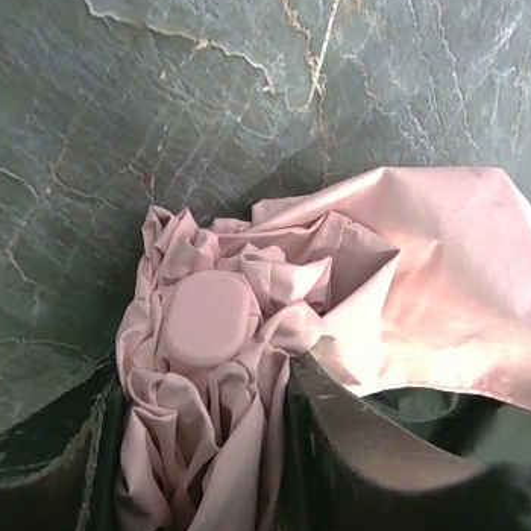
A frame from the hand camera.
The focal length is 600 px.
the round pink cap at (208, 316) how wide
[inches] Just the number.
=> 0.6
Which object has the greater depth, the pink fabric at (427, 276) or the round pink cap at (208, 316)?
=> pink fabric
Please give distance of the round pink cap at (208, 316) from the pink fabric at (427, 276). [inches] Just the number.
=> 2.1
